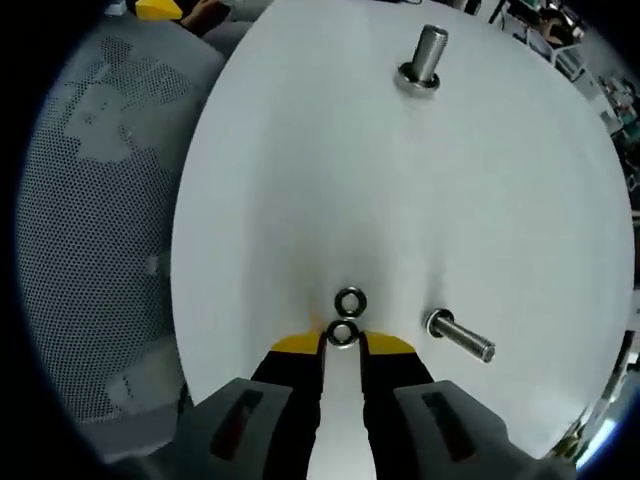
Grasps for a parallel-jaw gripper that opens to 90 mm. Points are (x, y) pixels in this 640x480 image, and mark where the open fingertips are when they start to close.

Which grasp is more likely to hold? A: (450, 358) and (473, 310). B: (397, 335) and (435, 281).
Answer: A

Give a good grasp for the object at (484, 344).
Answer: [[439, 357], [471, 306]]

